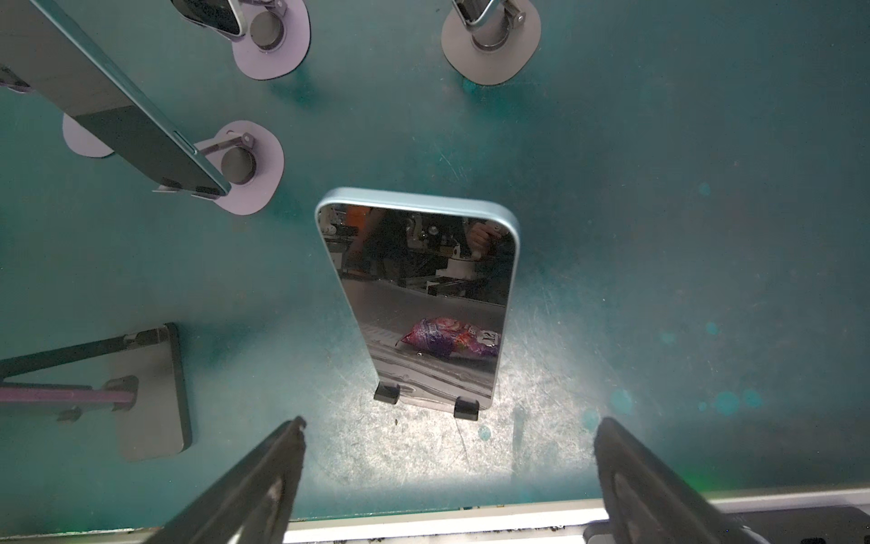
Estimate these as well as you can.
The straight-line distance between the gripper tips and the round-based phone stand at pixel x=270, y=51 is 14 inches.
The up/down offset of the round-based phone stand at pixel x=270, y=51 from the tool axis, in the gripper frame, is 5 inches up.
